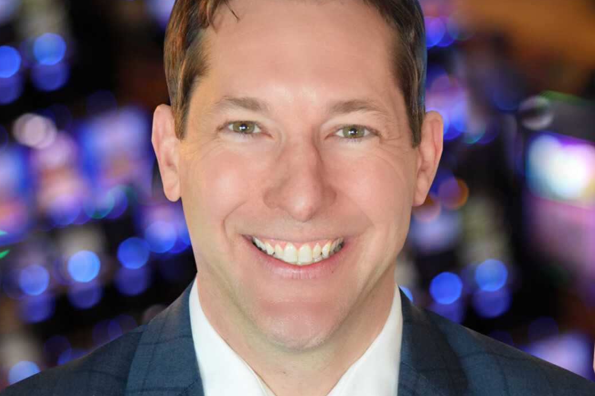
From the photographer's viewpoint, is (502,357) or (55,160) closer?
(502,357)

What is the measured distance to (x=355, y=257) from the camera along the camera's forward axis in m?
1.37

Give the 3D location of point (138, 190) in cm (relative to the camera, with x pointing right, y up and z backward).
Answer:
(-96, 4, -813)

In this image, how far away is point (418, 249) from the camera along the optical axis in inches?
317

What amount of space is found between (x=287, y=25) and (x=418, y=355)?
40 cm

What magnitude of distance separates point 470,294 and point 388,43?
6.80 m

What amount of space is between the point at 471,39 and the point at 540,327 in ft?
9.38

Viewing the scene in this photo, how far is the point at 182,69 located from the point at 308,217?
0.73ft

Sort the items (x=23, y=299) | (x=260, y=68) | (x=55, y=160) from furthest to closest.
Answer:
(x=55, y=160), (x=23, y=299), (x=260, y=68)

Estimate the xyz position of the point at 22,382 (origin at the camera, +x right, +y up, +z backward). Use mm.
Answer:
(-298, -199, -1473)

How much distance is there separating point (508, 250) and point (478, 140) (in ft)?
2.47

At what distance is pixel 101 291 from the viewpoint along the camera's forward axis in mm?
7540

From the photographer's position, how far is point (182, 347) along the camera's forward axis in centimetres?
146

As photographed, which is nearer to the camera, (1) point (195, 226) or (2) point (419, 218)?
(1) point (195, 226)

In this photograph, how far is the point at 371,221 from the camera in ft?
4.48

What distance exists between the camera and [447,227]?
809 cm

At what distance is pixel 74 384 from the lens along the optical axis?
1.47m

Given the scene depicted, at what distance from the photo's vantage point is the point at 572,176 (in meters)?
7.69

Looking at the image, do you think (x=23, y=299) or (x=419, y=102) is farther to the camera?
(x=23, y=299)

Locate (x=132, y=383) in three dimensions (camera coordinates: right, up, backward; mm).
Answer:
(-179, -201, -1471)

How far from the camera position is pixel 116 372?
4.90 feet

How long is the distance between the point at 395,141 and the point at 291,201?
5.1 inches

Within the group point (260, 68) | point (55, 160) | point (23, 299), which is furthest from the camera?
point (55, 160)
